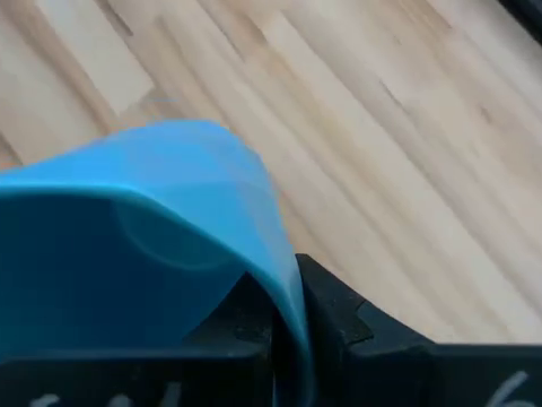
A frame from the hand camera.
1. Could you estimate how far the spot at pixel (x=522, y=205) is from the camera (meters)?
about 0.280 metres
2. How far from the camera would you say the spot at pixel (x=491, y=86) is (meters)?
about 0.289 metres
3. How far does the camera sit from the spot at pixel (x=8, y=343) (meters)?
about 0.096 metres
